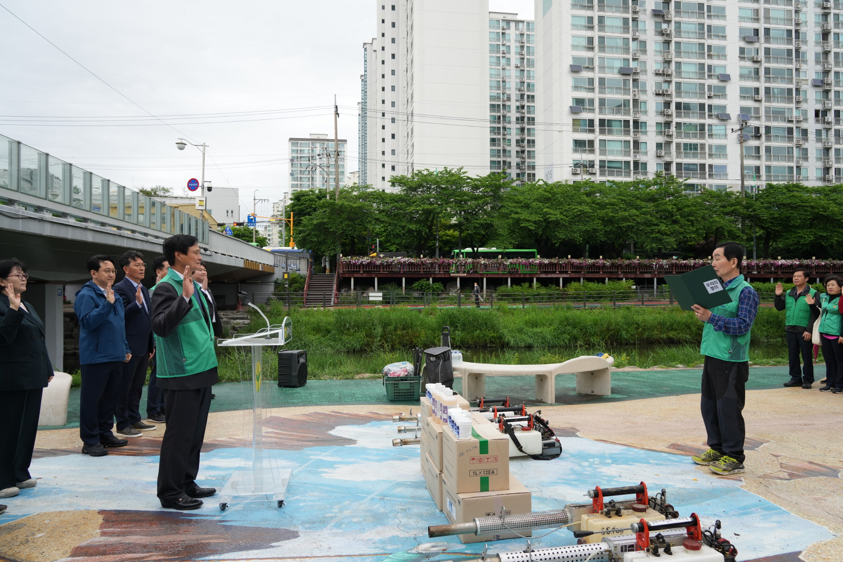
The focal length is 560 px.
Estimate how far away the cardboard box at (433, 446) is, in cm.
394.7
